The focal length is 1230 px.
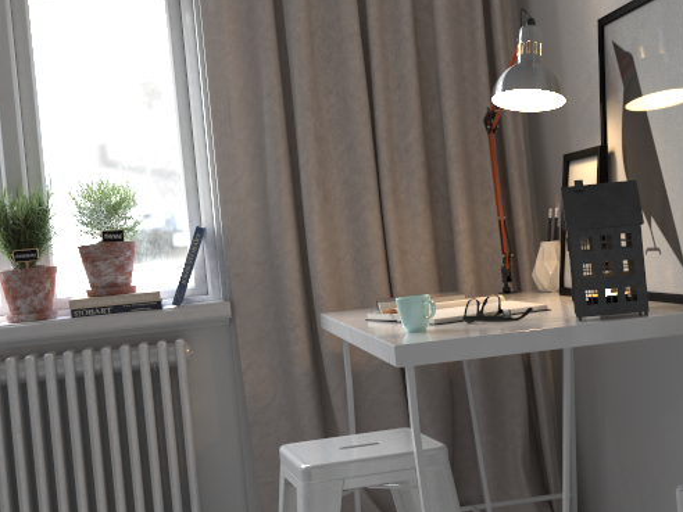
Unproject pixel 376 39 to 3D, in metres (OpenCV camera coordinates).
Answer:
(0.10, -0.58, 3.29)

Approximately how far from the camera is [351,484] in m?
2.41

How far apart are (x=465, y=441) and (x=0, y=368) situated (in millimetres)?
1240

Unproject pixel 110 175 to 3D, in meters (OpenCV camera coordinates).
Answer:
(-0.64, -0.22, 3.45)

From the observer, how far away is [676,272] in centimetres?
233

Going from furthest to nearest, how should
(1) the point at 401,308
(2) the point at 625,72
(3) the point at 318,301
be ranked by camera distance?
(3) the point at 318,301 → (2) the point at 625,72 → (1) the point at 401,308

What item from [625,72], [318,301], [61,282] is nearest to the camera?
[625,72]

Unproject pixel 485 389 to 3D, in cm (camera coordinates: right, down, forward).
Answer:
(38, 35, 324)

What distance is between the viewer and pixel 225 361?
11.1 ft

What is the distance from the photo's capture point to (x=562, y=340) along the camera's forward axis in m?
2.07

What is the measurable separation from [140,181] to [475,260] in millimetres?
961

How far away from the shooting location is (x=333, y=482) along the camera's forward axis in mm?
2398

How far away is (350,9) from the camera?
10.7 feet

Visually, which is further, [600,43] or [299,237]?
[299,237]

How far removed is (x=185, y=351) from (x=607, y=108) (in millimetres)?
1272

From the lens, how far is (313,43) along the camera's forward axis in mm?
3298

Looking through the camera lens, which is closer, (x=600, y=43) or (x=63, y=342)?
(x=600, y=43)

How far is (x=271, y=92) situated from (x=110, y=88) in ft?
1.65

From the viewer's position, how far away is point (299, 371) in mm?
3254

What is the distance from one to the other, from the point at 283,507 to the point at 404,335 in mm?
662

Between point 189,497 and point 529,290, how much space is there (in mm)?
1075

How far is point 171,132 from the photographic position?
3.47 metres

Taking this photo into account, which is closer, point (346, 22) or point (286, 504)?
point (286, 504)
